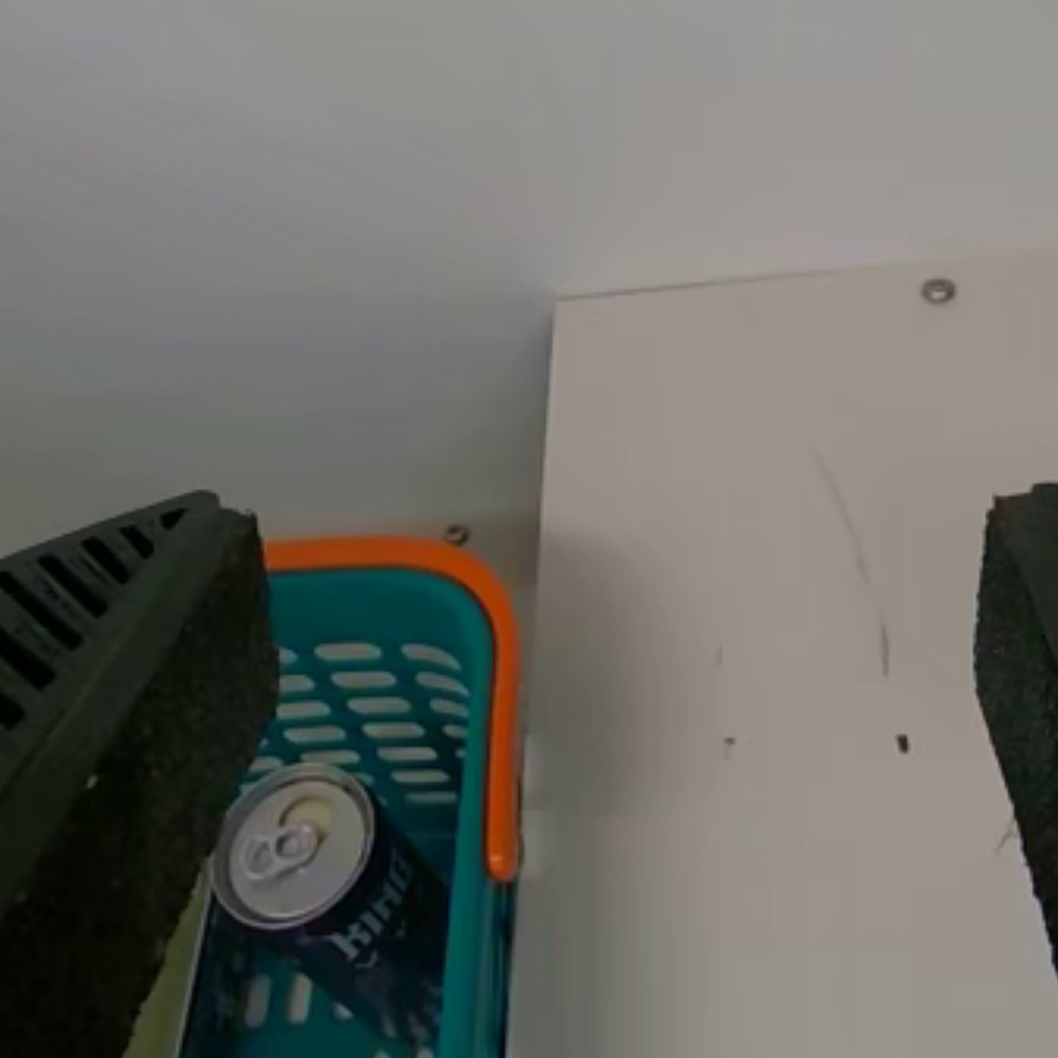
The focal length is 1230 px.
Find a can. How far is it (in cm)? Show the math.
Pixel: (318, 874)
Edge pixels: (299, 966), (401, 834)
Size in pixels = √((401 - 299)² + (966 - 834)²) = 167 px
Actual size ≈ 5.2 cm
Distance = focal length × actual size / size in pixels = 1230 × 5.2 / 167 = 38.3 cm
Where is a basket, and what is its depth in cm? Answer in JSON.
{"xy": [397, 635], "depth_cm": 44.7}
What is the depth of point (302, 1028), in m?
0.51
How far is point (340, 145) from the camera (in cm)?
48.7
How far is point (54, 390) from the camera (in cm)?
58.8
